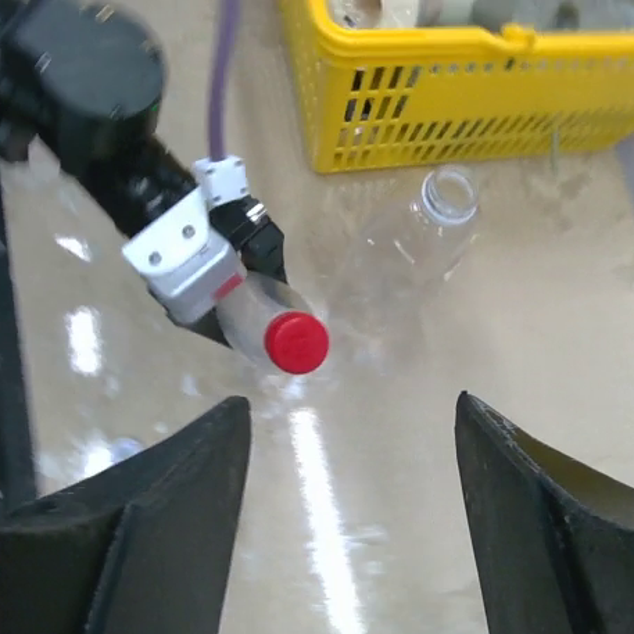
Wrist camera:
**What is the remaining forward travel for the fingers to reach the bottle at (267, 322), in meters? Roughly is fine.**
About 0.12 m.

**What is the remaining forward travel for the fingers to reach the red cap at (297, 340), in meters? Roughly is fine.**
About 0.10 m.

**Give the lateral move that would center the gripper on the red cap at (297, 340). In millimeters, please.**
29 mm to the left, more or less.

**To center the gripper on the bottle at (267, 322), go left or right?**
Left, that's it.

